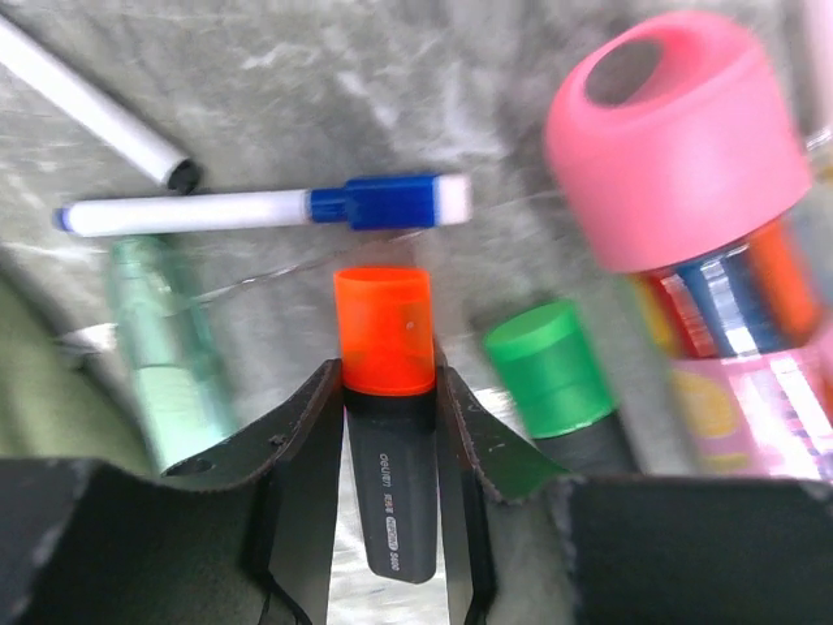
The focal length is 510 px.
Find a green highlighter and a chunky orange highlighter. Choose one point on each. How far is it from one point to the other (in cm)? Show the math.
Green highlighter: pixel (539, 350), depth: about 12.9 cm
Chunky orange highlighter: pixel (383, 302), depth: about 12.7 cm
Gap in the image plane: about 4.1 cm
Depth gap = 12.9 - 12.7 = 0.2 cm
Total distance = sqrt(gap in the image plane^2 + depth gap^2) = sqrt(4.1^2 + 0.2^2) = 4.1 cm
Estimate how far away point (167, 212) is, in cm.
13.5
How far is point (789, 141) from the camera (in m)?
0.09
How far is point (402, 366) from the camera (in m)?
0.13
